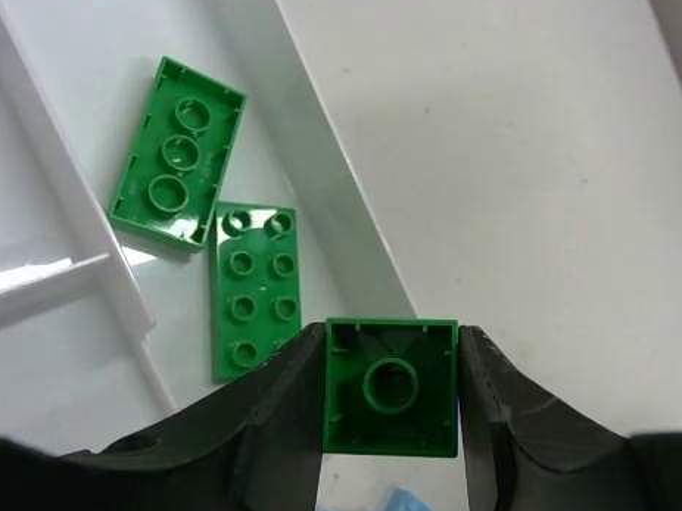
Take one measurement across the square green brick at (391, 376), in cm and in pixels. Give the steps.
Physical size ≈ 3.3 cm
Endpoints: (390, 455), (393, 319)
Apparent size = √((393 − 390)² + (455 − 319)²) = 136 px
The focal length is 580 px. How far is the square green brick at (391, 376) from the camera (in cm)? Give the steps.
Depth = focal length × physical size / apparent size = 580 × 3.3 / 136 = 14.1 cm
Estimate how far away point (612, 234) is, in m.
0.371
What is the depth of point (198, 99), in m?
0.205
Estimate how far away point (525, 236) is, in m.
0.319
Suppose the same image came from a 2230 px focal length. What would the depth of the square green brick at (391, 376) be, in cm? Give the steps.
Depth = focal length × physical size / apparent size = 2230 × 3.3 / 136 = 54.1 cm
